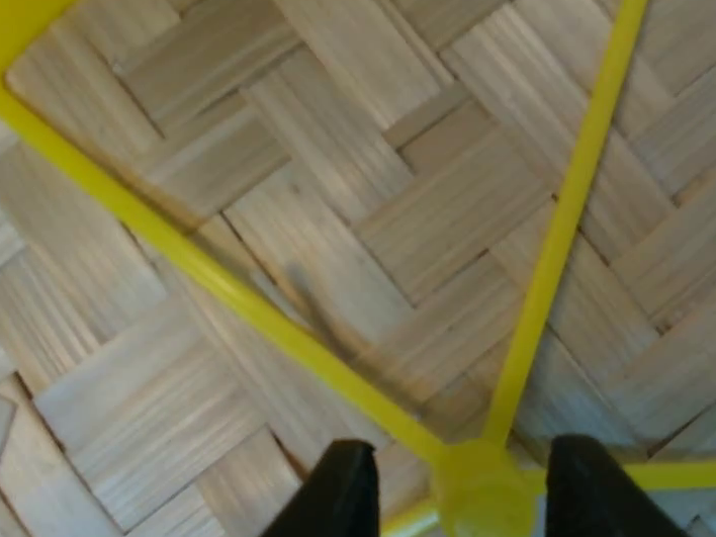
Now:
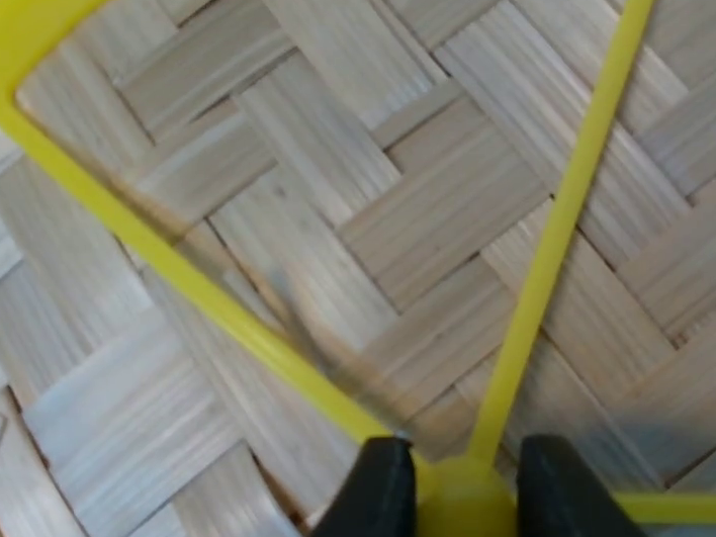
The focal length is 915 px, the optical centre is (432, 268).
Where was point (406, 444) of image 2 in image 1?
on the gripper
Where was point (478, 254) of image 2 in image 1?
moved
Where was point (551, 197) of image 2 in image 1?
moved
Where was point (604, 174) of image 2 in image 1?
moved
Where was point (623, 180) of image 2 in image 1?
moved
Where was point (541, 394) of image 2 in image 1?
moved
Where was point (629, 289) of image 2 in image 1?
moved
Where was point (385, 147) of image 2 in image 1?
moved
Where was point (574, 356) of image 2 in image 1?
moved
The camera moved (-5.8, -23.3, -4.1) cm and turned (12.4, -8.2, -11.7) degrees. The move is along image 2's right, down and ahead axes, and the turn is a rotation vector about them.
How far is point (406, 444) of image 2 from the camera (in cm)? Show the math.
Match in image 1: it moves with the camera, so can't triangulate
Depth by eye ≈ 11.1 cm
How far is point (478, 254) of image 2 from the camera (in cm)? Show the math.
Match in image 1: it moved, so can't triangulate
Depth by eye ≈ 13.1 cm
